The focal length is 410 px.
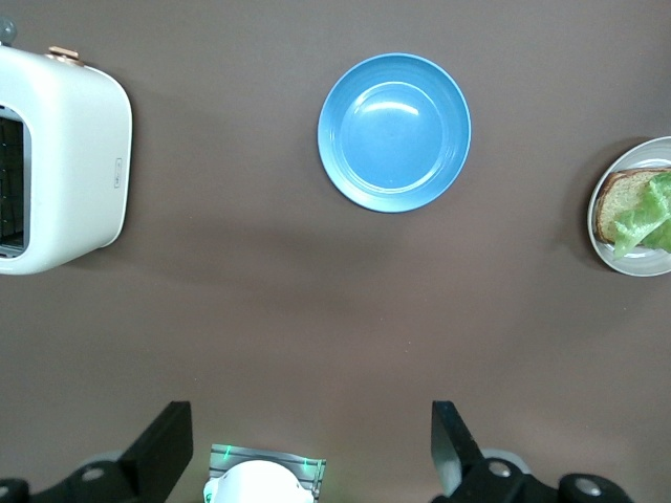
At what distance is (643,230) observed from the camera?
53.6 centimetres

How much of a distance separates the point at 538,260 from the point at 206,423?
1.939 feet

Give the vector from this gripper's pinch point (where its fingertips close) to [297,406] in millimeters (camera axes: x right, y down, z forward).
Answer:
(-59, 184, 502)

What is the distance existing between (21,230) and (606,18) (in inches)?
29.55

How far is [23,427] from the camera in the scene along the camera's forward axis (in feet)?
2.174

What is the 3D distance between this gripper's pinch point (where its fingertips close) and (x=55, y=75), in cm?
42.1

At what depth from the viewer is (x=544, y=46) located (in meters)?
0.524

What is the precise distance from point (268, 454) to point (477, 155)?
0.587 m

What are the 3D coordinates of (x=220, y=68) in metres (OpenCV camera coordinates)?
(-0.153, -0.242, 0.521)

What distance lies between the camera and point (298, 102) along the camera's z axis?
536mm

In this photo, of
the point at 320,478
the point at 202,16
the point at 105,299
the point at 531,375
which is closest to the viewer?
the point at 202,16

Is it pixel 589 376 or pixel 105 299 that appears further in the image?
pixel 589 376

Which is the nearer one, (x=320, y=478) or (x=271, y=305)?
(x=271, y=305)

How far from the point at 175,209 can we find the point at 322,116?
0.795 ft

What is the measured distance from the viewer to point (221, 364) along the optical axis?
641 millimetres

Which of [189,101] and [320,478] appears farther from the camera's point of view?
[320,478]

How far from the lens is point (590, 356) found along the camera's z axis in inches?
25.81

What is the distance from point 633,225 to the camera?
54.2cm

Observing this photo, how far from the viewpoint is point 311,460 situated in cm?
69.8

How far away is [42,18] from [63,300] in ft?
1.238

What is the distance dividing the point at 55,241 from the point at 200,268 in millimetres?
201

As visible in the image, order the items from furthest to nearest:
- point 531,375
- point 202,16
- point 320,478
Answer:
1. point 320,478
2. point 531,375
3. point 202,16

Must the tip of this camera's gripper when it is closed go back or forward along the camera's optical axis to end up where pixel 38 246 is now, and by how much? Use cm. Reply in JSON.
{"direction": "forward", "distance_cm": 24.8}

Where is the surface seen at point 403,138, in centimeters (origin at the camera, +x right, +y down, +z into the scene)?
(8.6, -15.8, 54.6)

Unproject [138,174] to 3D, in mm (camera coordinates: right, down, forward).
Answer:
(-275, -112, 555)

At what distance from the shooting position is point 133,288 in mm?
601

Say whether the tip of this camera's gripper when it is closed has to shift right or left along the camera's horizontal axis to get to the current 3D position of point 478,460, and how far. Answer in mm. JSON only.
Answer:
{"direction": "right", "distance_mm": 49}
